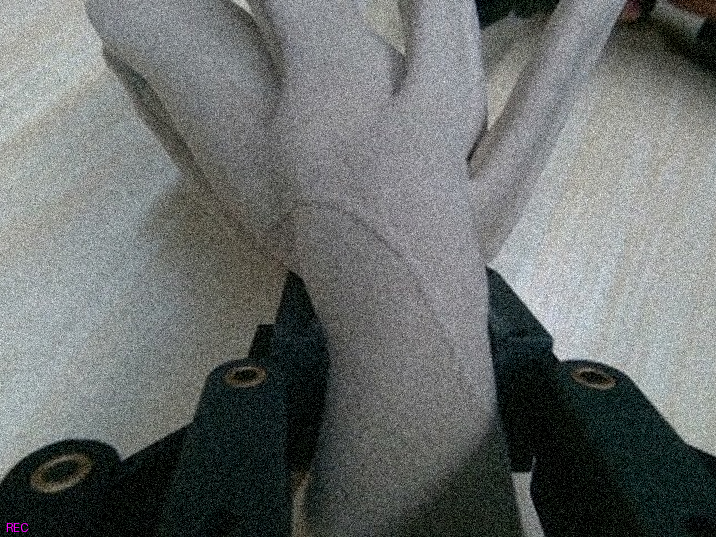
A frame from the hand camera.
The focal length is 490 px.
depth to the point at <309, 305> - 9 centimetres
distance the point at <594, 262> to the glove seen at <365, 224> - 16 centimetres
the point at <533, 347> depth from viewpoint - 8 centimetres
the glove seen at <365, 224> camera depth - 9 centimetres
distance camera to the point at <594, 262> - 21 centimetres
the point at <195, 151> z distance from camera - 10 centimetres
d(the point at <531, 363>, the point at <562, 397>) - 1 centimetre
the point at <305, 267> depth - 9 centimetres
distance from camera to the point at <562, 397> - 7 centimetres
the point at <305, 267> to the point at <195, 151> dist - 4 centimetres
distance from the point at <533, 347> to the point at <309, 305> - 4 centimetres
